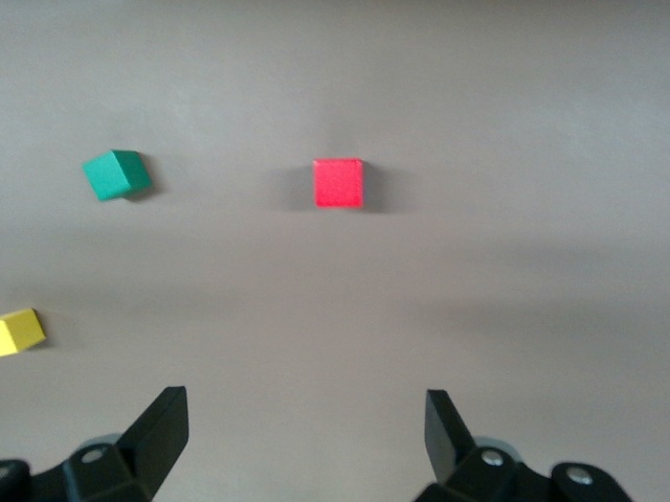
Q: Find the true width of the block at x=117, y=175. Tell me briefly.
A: Approximately 6.5 centimetres.
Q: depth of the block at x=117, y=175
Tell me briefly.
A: Its depth is about 48.7 centimetres.
